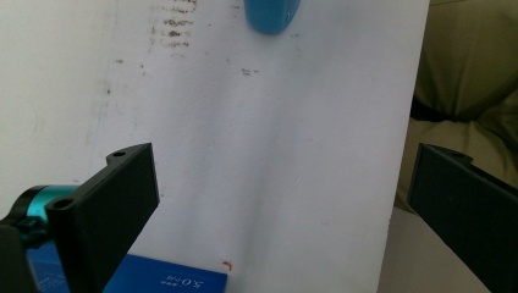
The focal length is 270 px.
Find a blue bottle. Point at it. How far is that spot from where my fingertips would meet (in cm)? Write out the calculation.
Where the fingertips would meet: at (281, 163), depth ≈ 11.4 cm
Blue bottle: at (270, 14), depth ≈ 22.2 cm
Ahead = object depth - fingertip depth = 22.2 - 11.4 = 10.8 cm
Right of the fingertips ≈ 0.0 cm
Down from the fingertips ≈ -11.9 cm
Distance = √(ahead² + right² + down²) = √(10.8² + 0.0² + (-11.9)²) = 16.1 cm
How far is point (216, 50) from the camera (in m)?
0.258
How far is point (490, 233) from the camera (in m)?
0.067
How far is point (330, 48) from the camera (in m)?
0.255
